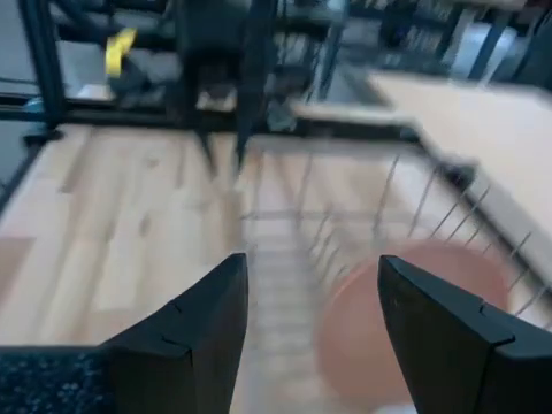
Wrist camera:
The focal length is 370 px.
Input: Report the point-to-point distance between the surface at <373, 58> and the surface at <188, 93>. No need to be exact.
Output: 3.2 m
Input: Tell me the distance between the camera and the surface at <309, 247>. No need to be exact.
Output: 0.5 m
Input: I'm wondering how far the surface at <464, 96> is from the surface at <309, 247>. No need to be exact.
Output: 1.0 m
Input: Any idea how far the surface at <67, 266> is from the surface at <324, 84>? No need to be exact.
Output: 2.5 m
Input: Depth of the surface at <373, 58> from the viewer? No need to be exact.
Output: 3.2 m
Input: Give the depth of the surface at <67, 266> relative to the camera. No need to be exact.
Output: 0.4 m
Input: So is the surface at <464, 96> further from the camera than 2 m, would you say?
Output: No
